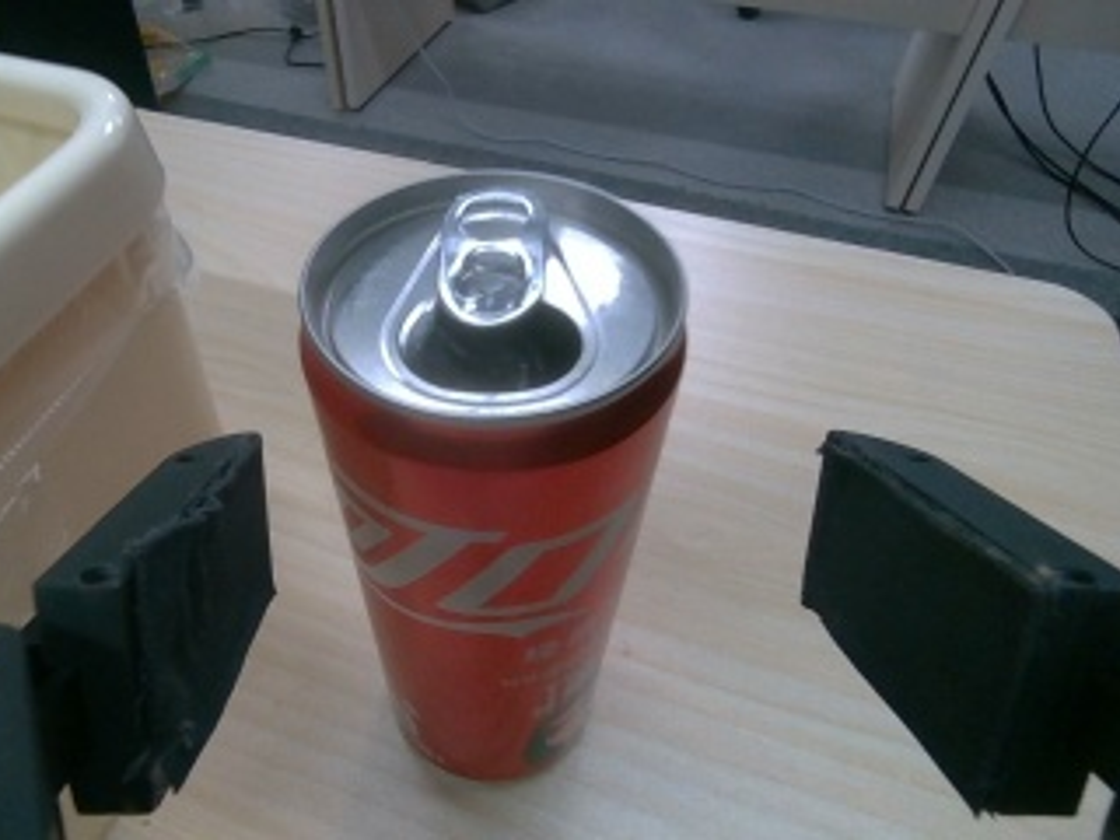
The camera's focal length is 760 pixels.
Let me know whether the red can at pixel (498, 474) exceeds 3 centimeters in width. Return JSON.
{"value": true}
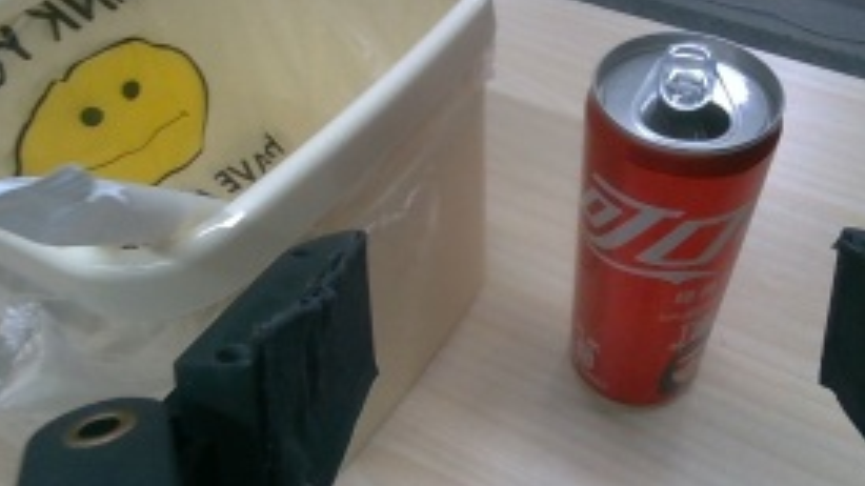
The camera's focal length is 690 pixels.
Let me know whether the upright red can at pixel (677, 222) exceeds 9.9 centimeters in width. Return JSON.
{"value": false}
